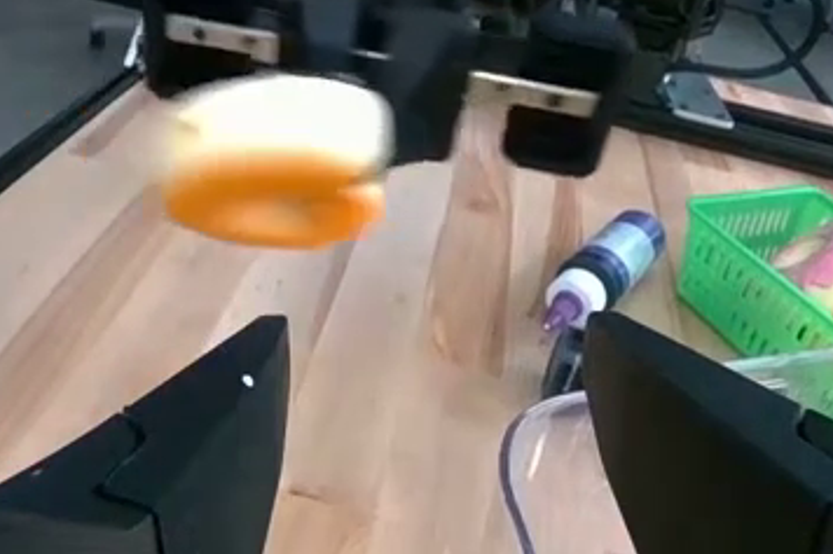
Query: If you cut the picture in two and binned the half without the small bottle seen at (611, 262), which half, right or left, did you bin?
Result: left
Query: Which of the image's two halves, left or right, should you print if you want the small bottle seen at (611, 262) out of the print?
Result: left
